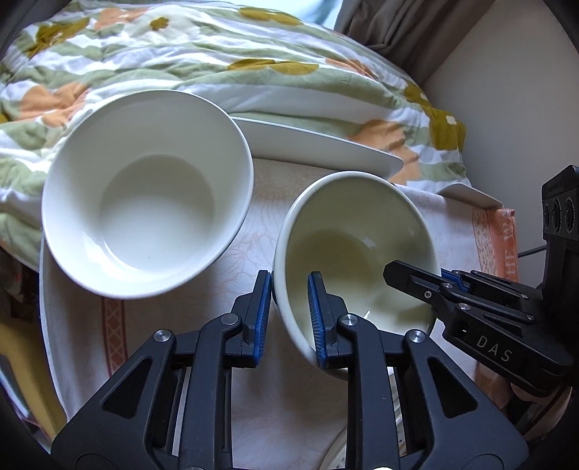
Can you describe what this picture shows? Black gripper fingers are at a cream-coloured dish beside a white one, with colourful patterned fabric behind them and part of another pale rim at the bottom.
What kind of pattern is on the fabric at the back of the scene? A multicoloured floral pattern
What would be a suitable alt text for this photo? A black gripper reaches around a pale dish, with another white dish to its left and patterned fabric behind.
Need depth of the small cream bowl near (358, 250) from the camera. The distance between the camera and the small cream bowl near (358, 250) comes out to 171mm.
